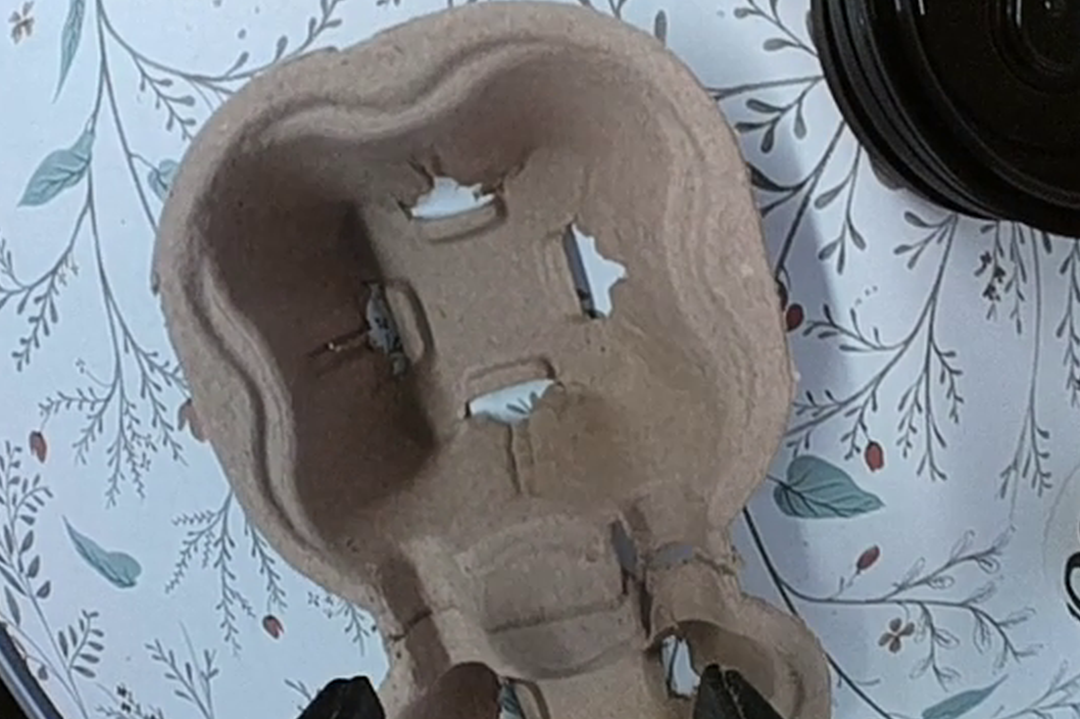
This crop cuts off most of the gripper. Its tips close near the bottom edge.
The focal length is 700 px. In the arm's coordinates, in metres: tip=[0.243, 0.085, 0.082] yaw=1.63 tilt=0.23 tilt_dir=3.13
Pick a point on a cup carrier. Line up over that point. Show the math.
Cup carrier: at (480, 338)
Where the gripper would land: (528, 596)
Gap right in the picture ~ -0.009 m
Gap up in the picture ~ 0.042 m
Picture right, in the arm's axes = (cos(yaw), sin(yaw)) = (cos(1.63), sin(1.63)) = (-0.059, 0.998)
Picture up, in the arm's axes = (-sin(yaw), cos(yaw)) = (-0.998, -0.059)
Move = gap right * picture right + gap up * picture up = -0.009 * (-0.059, 0.998) + 0.042 * (-0.998, -0.059) = (-0.041, -0.011) m
Target = tip + move = (0.243, 0.085) + (-0.041, -0.011) = (0.202, 0.074) m
Distance to move = sqrt((-0.041)**2 + (-0.011)**2) = 0.042 m
Already lined up (within 0.02 m)? 0.042 >= 0.02, so no
